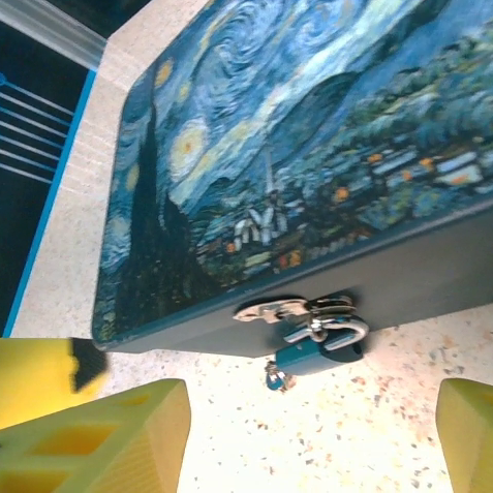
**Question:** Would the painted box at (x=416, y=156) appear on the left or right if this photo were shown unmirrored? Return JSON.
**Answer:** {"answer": "right"}

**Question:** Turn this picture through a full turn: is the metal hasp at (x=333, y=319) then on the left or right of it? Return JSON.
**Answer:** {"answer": "right"}

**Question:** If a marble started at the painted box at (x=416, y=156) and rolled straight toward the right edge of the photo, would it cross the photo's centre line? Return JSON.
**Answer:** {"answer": "no"}

